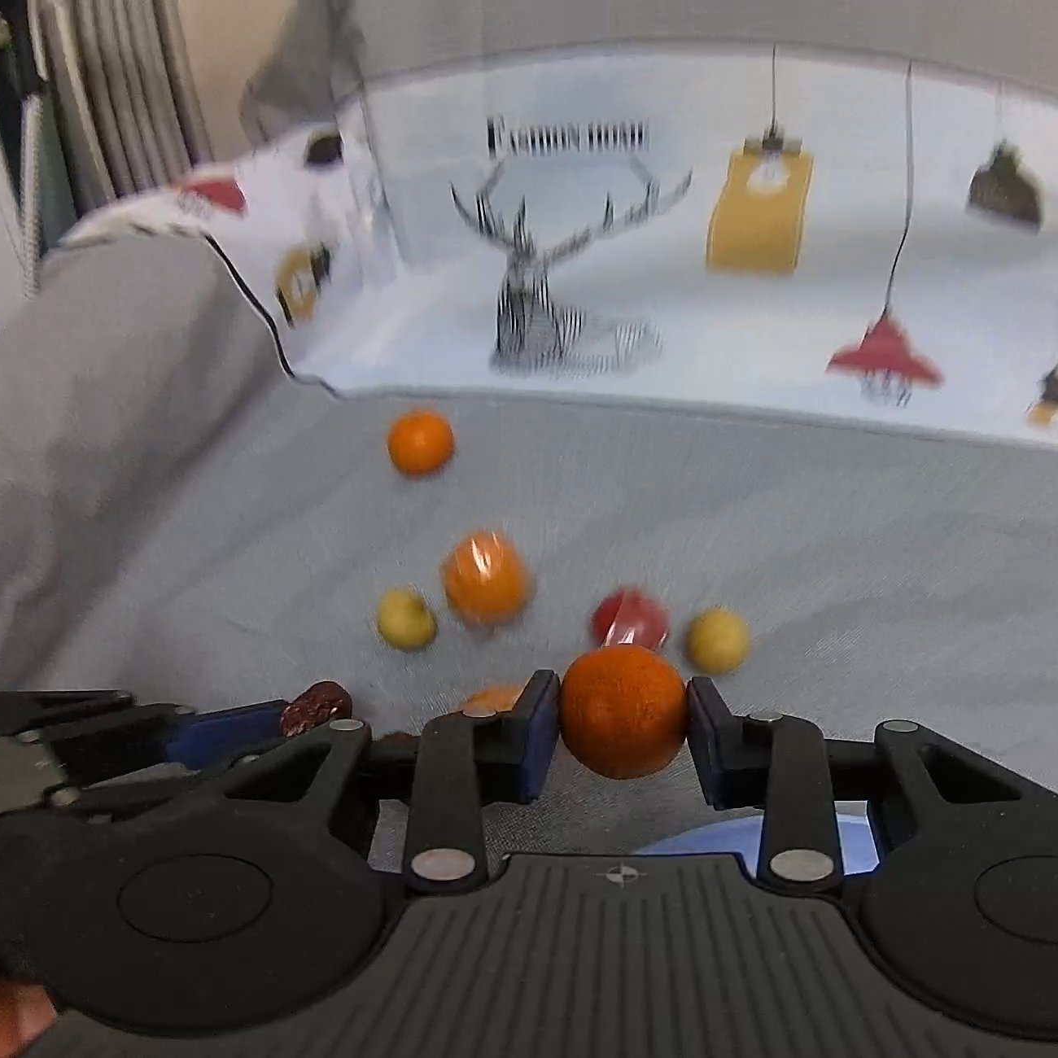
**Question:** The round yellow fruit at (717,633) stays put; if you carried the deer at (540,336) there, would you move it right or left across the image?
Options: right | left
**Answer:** right

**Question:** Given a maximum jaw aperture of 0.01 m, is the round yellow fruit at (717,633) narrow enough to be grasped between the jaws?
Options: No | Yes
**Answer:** No

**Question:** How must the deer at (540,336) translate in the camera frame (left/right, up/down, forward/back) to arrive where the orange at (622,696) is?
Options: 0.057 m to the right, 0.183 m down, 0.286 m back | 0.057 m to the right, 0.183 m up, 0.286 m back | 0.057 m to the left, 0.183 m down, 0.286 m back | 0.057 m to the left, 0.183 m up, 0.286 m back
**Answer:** 0.057 m to the right, 0.183 m down, 0.286 m back

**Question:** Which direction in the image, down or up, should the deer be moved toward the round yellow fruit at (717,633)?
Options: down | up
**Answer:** down

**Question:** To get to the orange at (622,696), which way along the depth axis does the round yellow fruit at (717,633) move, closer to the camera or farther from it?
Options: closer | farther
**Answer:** closer

